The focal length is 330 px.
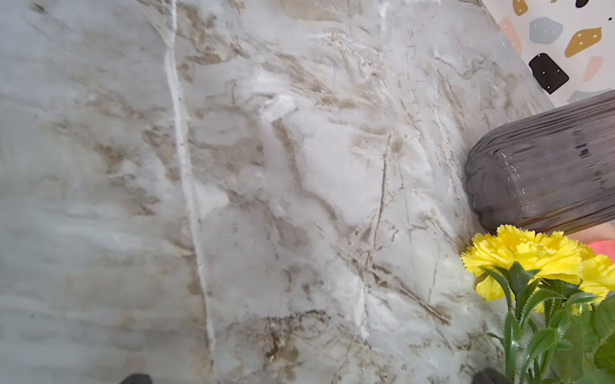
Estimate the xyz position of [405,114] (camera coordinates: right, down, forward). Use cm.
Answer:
(8.1, -5.9, 27.4)

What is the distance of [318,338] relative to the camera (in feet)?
0.595

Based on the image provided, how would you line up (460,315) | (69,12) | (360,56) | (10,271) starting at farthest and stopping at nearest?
(360,56), (460,315), (69,12), (10,271)

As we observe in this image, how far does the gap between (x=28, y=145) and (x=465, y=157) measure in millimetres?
309

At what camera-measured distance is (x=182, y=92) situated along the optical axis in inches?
7.13

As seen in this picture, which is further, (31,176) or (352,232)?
(352,232)

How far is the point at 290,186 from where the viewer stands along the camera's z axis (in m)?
0.199

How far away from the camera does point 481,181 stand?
27.1cm

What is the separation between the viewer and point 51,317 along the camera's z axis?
12.9 centimetres

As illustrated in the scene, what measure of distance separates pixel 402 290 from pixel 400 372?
4.7cm

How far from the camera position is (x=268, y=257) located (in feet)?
0.590

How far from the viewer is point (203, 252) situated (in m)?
0.164

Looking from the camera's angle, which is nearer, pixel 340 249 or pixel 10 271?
pixel 10 271

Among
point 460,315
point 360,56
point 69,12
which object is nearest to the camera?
point 69,12

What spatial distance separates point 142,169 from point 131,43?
2.55 inches

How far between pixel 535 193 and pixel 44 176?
0.999 feet

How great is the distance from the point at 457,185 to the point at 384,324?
0.139 meters

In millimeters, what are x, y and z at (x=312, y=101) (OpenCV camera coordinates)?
(4, -58, 226)

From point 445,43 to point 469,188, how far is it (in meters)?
0.149

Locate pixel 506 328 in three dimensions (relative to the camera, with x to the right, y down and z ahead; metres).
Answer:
(0.139, 0.089, 0.226)

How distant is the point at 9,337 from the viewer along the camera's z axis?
4.78 inches

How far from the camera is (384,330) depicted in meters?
0.205
